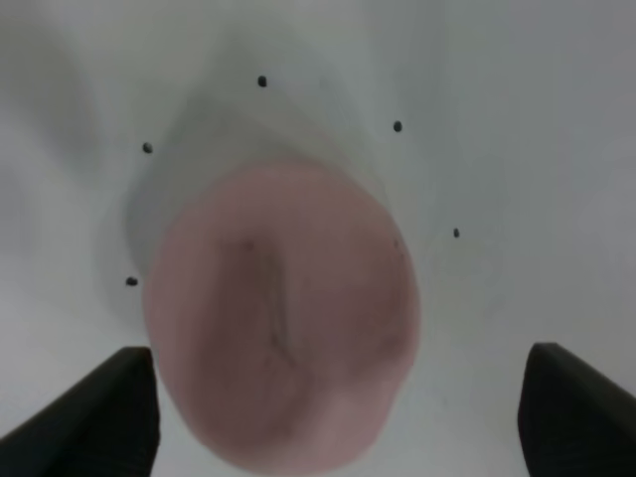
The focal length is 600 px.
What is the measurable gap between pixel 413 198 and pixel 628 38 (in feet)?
0.220

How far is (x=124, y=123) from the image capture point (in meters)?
0.152

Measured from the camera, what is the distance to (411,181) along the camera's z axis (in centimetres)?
16.6

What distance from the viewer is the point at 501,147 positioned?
0.538 feet

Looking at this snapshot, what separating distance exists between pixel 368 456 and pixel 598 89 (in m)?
0.135

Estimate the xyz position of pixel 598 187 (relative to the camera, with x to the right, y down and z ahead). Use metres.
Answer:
(0.079, -0.013, 0.172)

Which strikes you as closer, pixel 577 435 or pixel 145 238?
pixel 577 435

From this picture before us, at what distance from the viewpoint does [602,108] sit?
16.3 cm

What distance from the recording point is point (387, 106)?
0.515 ft

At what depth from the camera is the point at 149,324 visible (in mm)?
164

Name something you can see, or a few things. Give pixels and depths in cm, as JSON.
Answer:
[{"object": "peach", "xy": [280, 316], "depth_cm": 14.2}]

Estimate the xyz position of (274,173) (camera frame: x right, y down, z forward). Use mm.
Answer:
(-11, -16, 153)

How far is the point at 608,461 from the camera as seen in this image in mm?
85

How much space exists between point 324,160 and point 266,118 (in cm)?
1.9

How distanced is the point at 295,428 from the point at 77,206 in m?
0.080

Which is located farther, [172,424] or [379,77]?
[172,424]

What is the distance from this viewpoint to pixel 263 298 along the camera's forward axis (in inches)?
5.60

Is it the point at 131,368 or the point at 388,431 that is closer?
the point at 131,368
